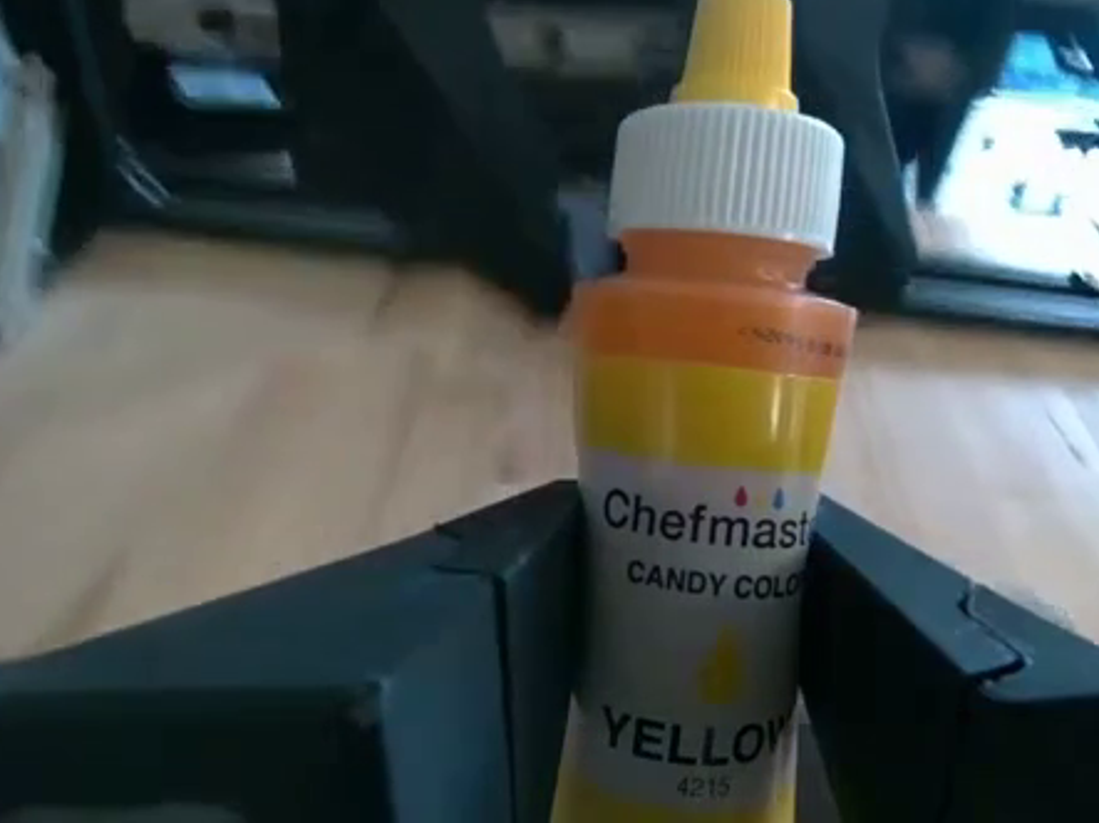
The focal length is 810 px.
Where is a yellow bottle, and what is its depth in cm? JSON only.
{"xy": [710, 467], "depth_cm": 8.3}
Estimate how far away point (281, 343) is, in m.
0.454
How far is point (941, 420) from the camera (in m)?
0.484
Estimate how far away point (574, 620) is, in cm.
8.9
